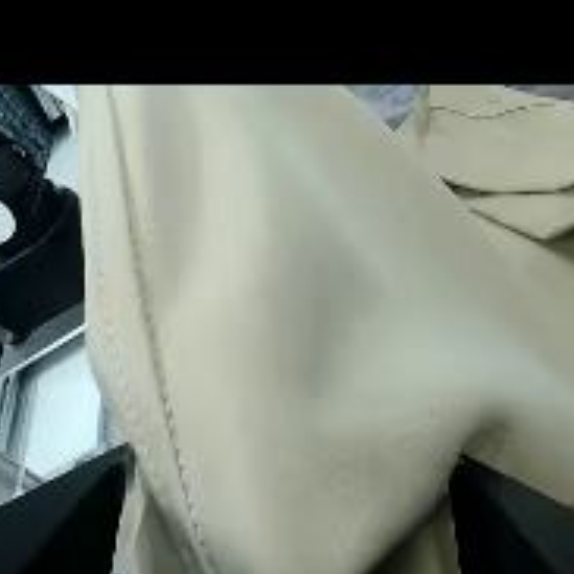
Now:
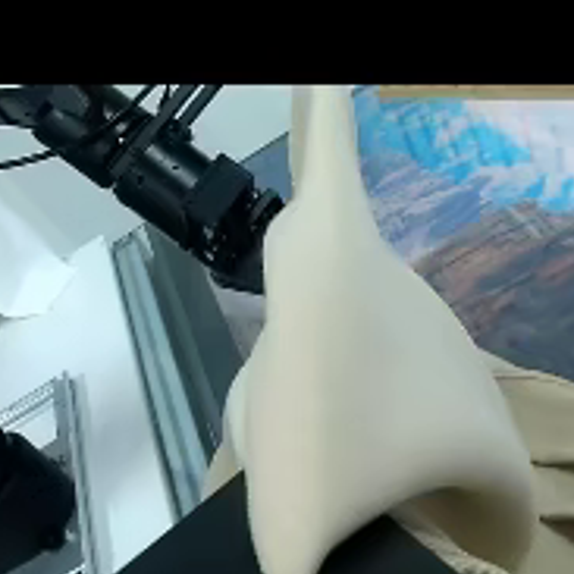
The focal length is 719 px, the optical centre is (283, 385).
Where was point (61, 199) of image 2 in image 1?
out of view
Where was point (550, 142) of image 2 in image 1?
out of view
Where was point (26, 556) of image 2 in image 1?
[66, 293]
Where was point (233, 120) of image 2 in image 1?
out of view
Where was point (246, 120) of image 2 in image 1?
out of view
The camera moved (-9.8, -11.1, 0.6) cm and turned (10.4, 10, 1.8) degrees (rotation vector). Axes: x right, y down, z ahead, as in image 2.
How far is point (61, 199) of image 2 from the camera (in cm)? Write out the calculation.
Same point in image 1: out of view, so can't triangulate
Depth by eye ≈ 111.6 cm
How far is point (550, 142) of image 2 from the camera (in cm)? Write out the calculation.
Same point in image 1: out of view, so can't triangulate
Depth by eye ≈ 81.8 cm
